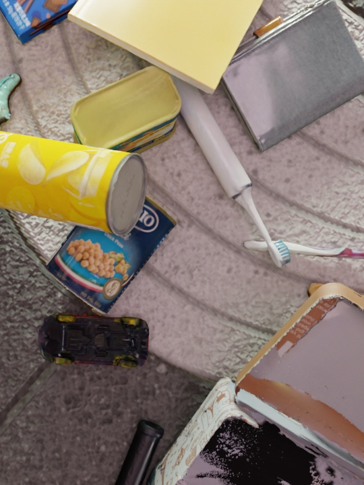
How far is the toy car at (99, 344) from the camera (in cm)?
59.5
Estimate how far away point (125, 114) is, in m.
0.548
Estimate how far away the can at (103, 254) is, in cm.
57.7
